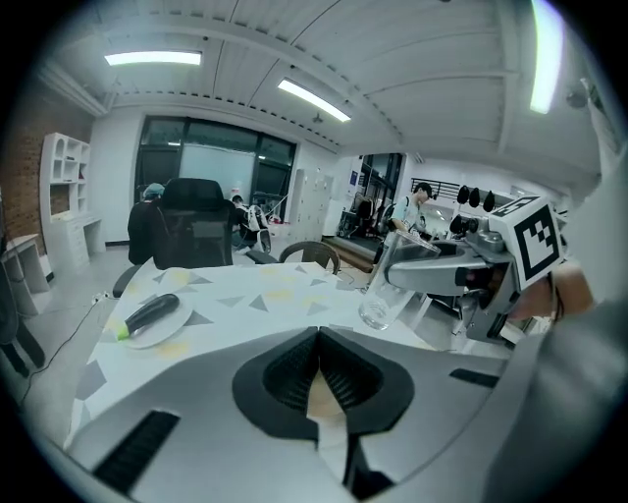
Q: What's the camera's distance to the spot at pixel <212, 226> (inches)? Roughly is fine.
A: 30 inches
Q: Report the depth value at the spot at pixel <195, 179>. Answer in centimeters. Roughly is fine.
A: 65 centimeters
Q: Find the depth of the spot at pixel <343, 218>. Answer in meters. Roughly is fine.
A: 4.43 meters
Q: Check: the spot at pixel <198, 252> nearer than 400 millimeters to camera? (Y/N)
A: N
